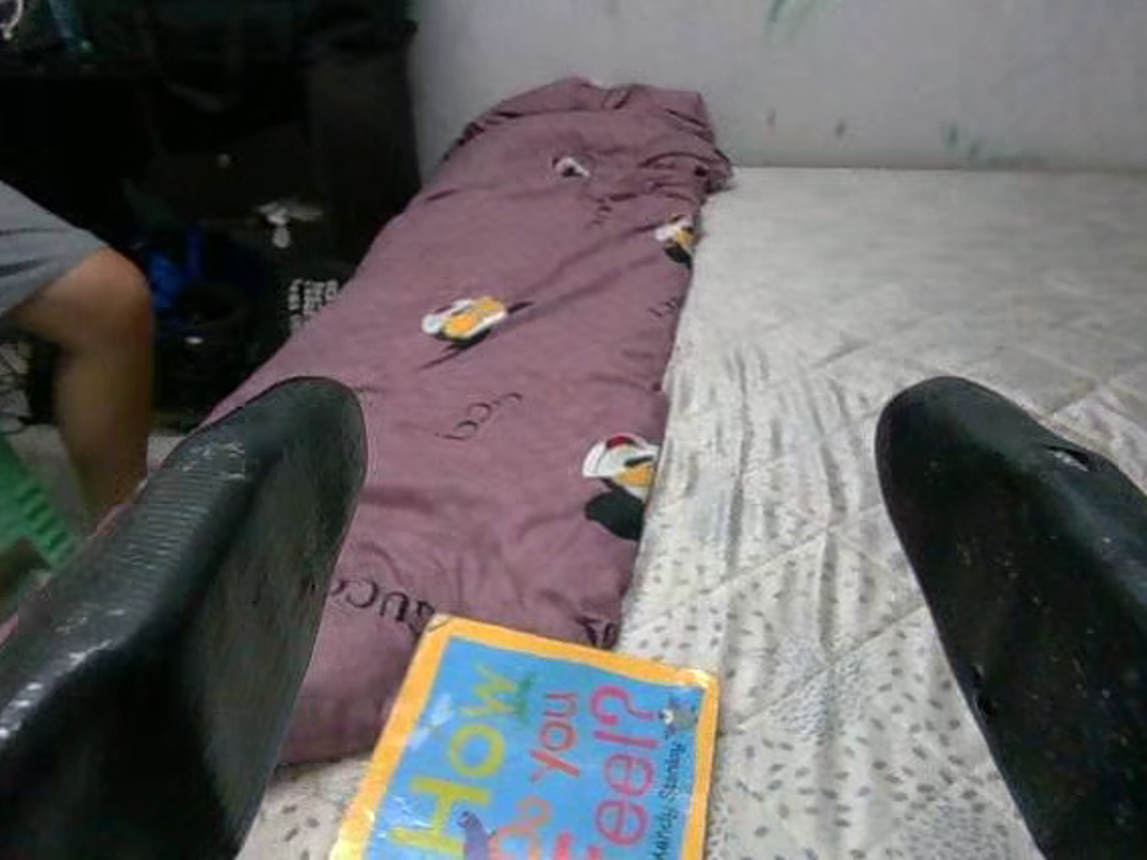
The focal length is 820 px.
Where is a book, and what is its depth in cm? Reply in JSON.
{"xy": [524, 747], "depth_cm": 44.9}
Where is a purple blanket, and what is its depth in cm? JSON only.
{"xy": [498, 334], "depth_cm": 87.8}
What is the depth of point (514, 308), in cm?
92.6
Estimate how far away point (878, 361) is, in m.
0.84
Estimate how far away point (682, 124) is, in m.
1.36
